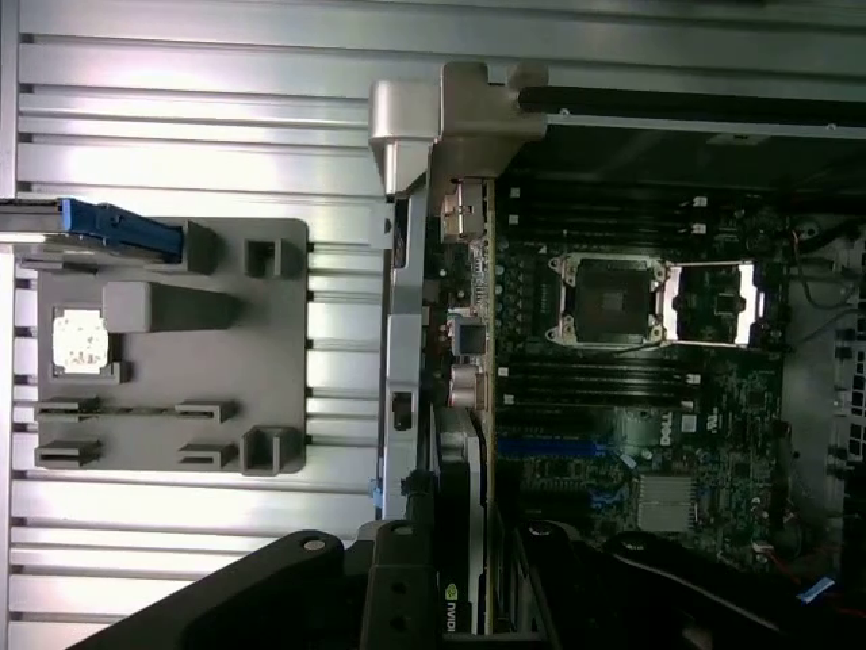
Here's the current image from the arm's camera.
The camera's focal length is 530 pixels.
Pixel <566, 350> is 2.1 centimeters above the table.
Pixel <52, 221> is 15.6 centimeters above the table.
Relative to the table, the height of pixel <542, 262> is 2.1 centimeters.
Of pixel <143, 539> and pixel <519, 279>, pixel <519, 279> is higher.
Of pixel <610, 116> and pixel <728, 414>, pixel <728, 414> is lower.
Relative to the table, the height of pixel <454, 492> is 30.6 centimeters.
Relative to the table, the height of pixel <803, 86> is 0.0 centimeters.
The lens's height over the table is 44.1 centimeters.
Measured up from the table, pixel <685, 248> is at 2.3 centimeters.
